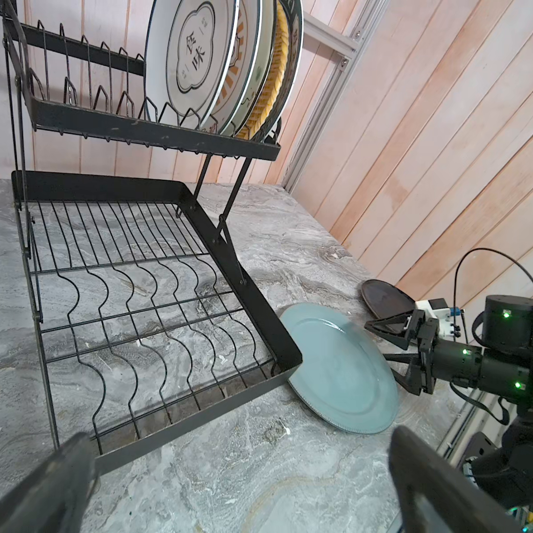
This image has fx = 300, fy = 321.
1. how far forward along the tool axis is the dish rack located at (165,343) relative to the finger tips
Approximately 27.0 cm.
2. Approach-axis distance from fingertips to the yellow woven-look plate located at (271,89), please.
Still 32.5 cm.
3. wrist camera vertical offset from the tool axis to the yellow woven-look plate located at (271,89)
Looks like 11.1 cm up.
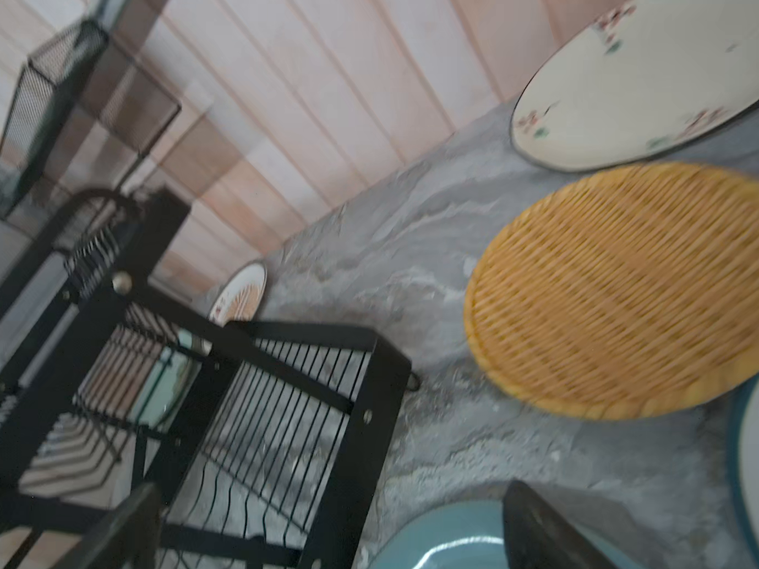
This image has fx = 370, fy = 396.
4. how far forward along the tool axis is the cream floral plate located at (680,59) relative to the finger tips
Approximately 29.1 cm.
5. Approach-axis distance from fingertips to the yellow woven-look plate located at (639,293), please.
Still 14.8 cm.
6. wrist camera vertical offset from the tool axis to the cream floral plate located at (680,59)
Looks like 11.2 cm up.
